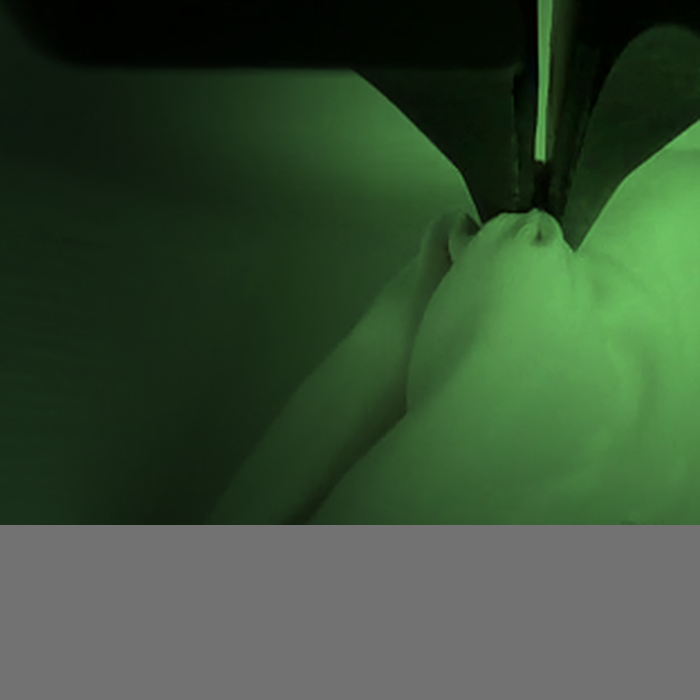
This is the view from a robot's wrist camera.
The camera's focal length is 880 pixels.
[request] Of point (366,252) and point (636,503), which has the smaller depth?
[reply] Point (636,503) is closer.
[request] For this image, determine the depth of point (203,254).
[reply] 25.0 centimeters or so.
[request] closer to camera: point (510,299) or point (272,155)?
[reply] That's point (510,299).
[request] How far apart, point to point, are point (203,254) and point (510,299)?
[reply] Best guess: 12.6 centimeters.
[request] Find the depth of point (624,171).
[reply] About 9.8 centimeters from the camera.
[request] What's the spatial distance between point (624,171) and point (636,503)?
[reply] Roughly 13.9 centimeters.
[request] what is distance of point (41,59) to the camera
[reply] 24.4 centimeters.
